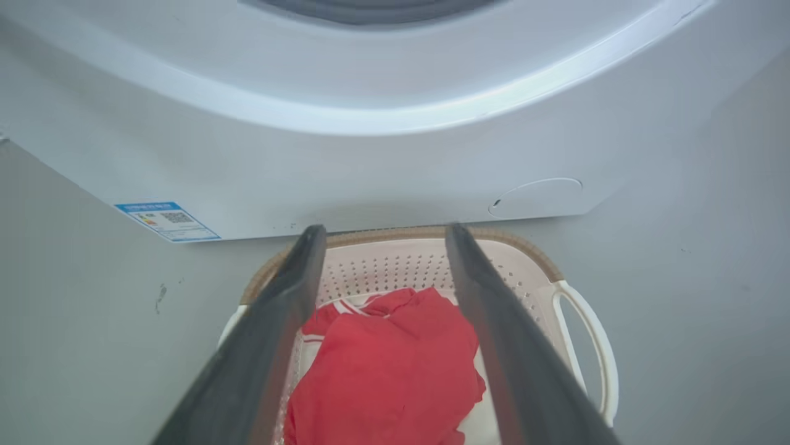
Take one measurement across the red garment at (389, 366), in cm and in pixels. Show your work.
Real size ≈ 17.3 cm
Edges: (311, 366), (473, 366)
Apparent size = 473 - 311 = 162 px
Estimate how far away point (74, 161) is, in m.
0.260
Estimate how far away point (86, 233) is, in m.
0.449
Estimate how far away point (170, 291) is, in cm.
42.3
